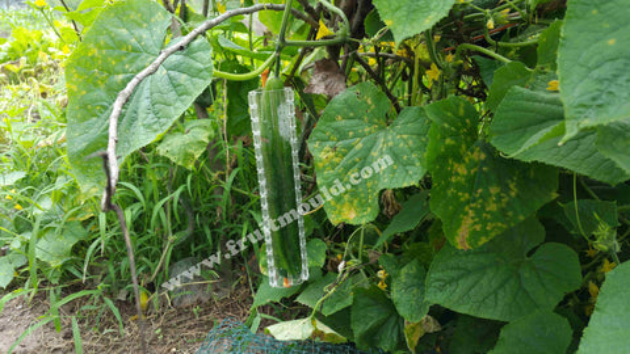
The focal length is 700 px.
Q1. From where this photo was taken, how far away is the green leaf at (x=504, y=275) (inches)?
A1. That's 29.4 inches.

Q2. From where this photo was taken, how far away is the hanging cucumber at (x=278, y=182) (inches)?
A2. That's 28.6 inches.

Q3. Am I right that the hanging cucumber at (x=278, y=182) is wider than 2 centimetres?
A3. yep

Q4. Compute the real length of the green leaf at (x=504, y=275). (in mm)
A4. It's about 164 millimetres long.

